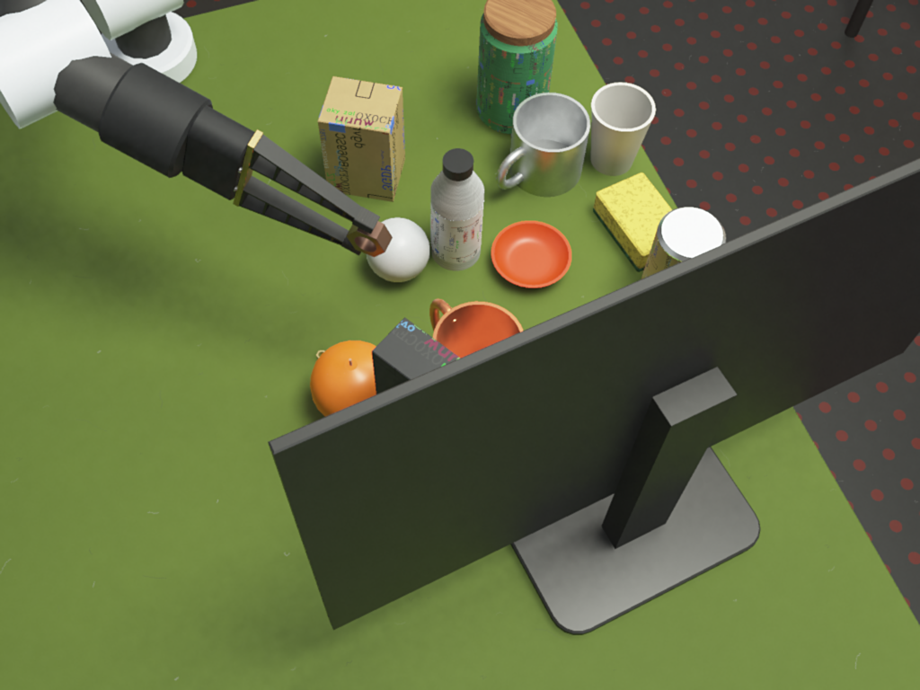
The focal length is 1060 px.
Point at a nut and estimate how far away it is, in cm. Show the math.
Position in the image: (370, 241)
Edge pixels: (351, 227), (388, 246)
Span in the image = sqrt((388 - 351)^2 + (246 - 227)^2) = 42 px
Real span: about 3.5 cm
Depth = focal length * real span / span in the image = 1060 * 3.5 / 42 = 88.3 cm
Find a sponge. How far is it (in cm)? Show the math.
Position in the image: (632, 216)
Edge pixels: (611, 237), (663, 199)
Span in the image = sqrt((663 - 611)^2 + (237 - 199)^2) = 64 px
Real span: about 6.8 cm
Depth = focal length * real span / span in the image = 1060 * 6.8 / 64 = 112.6 cm
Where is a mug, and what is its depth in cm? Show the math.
Position in the image: (546, 131)
Edge pixels: (534, 195), (554, 94)
Span in the image = sqrt((554 - 534)^2 + (195 - 94)^2) = 103 px
Real span: about 11.2 cm
Depth = focal length * real span / span in the image = 1060 * 11.2 / 103 = 115.3 cm
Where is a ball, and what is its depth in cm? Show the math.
Position in the image: (402, 252)
Edge pixels: (387, 280), (412, 222)
Span in the image = sqrt((412 - 387)^2 + (280 - 222)^2) = 63 px
Real span: about 6.4 cm
Depth = focal length * real span / span in the image = 1060 * 6.4 / 63 = 107.7 cm
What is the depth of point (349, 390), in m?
0.980
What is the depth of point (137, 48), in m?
1.210
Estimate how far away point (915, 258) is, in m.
0.777
